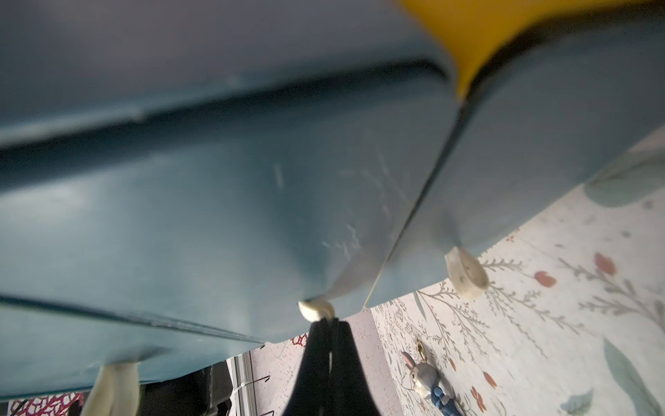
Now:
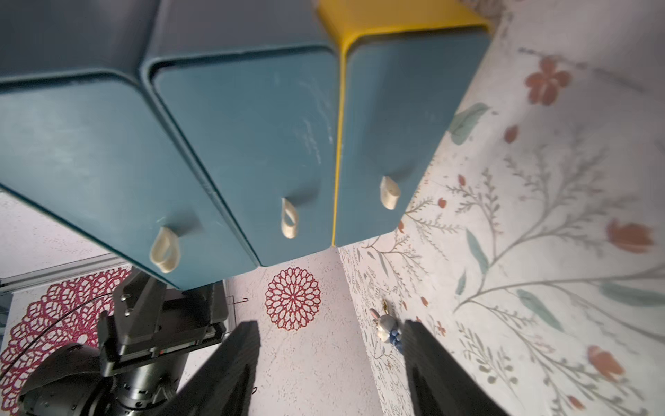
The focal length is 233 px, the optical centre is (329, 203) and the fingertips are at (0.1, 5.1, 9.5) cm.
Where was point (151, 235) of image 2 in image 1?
[89, 377]
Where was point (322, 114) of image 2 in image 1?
[385, 210]
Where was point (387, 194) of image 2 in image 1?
[465, 278]
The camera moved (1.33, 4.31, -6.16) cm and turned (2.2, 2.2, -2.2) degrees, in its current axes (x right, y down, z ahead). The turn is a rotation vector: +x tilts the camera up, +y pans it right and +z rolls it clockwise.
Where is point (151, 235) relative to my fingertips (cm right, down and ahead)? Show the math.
Same point in image 1: (89, 377)
Lens distortion: small
With the camera's turn undone = (89, 377) rotated by (-2.2, -2.2, 2.2) degrees = (55, 389)
Shift in y = 389 - 235 = 154 px
Pixels from centre = 389 - 203 = 186 px
Depth = (focal length × move down - pixels from centre × move ahead) / shift = (233 × 4.31 - 186 × (-6.16)) / 154 = (1004.23 - (-1145.76)) / 154 = 2149.99 / 154 = 14.0 cm
Right of the camera = (x - centre x) × depth / focal length = (151 - 329) × 14.0 / 233 = -10.7 cm
Down from the camera = (y - centre y) × depth / focal length = (235 - 203) × 14.0 / 233 = 1.9 cm
Offset = (right, down, depth) - fingertips = (-10.7, 1.9, 14.0) - (0.1, 5.1, 9.5) = (-10.8, -3.2, 4.5) cm
Would closing now pinch that exact spot? no
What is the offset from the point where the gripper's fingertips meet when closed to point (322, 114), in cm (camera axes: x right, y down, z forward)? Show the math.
Same point in image 1: (385, 210)
Lens distortion: small
With the camera's turn undone = (385, 210) rotated by (-2.2, -2.2, 2.2) degrees = (375, 221)
Shift in y = 221 - 114 = 107 px
Pixels from centre = 221 - 203 = 18 px
Depth = (focal length × move down - pixels from centre × move ahead) / shift = (233 × 4.31 - 18 × (-6.16)) / 107 = (1004.23 - (-110.88)) / 107 = 1115.11 / 107 = 10.4 cm
Right of the camera ≈ -0.3 cm
Down from the camera ≈ -3.7 cm
Offset = (right, down, depth) - fingertips = (-0.3, -3.7, 10.4) - (0.1, 5.1, 9.5) = (-0.4, -8.8, 0.9) cm
Would closing now pinch that exact spot? no
